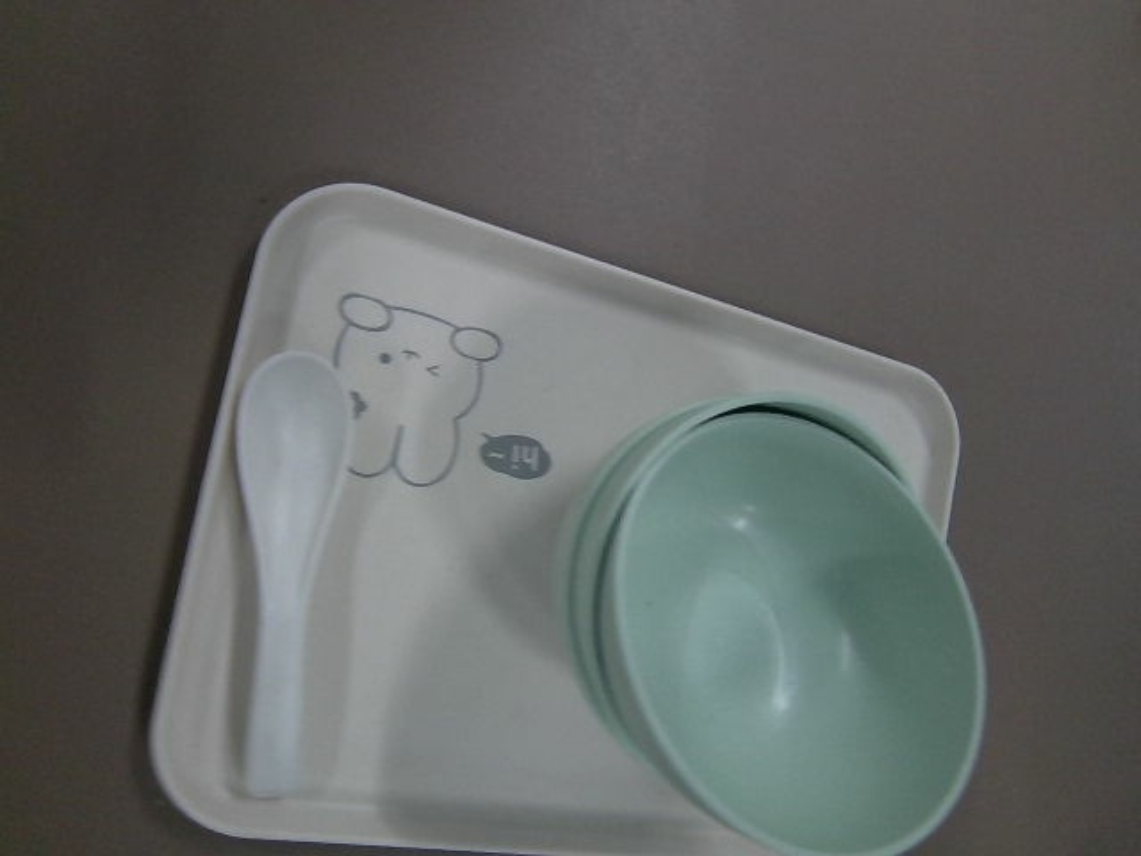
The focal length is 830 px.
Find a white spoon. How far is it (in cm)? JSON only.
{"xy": [295, 418], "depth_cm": 27.4}
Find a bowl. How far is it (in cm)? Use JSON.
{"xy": [790, 650], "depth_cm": 32.4}
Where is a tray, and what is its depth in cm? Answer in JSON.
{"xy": [501, 355], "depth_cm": 31.7}
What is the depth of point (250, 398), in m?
0.268
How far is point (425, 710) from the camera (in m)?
0.304
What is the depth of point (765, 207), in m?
0.360
